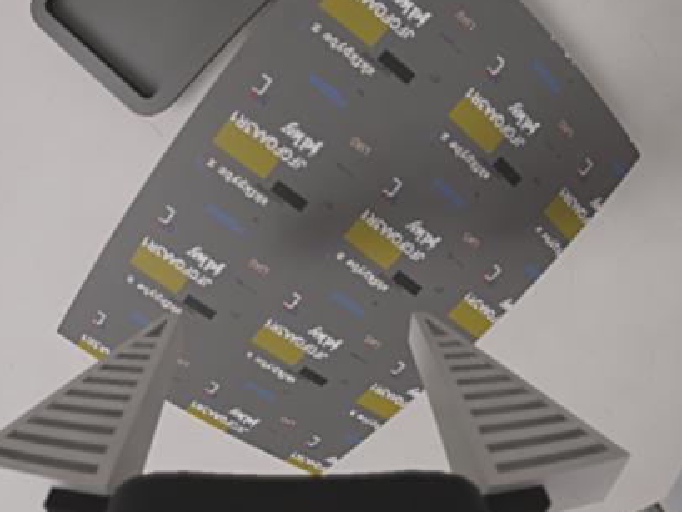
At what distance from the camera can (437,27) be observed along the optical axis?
0.149m

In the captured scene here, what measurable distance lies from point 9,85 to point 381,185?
0.167 m

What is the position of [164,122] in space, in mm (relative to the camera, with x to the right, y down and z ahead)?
(-72, -55, 176)

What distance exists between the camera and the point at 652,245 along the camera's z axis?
232 millimetres

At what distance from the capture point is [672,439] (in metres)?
0.329

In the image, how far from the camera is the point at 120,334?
0.617ft

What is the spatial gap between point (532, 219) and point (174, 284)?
0.494 feet

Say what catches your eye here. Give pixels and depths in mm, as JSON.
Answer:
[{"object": "book", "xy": [356, 190], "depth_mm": 172}]

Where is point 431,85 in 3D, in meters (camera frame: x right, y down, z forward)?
(0.033, -0.060, 0.158)

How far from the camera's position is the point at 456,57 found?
0.505 ft

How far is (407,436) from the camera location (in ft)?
0.882

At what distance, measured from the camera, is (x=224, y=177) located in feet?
0.537

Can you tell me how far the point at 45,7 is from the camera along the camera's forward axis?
0.140 meters
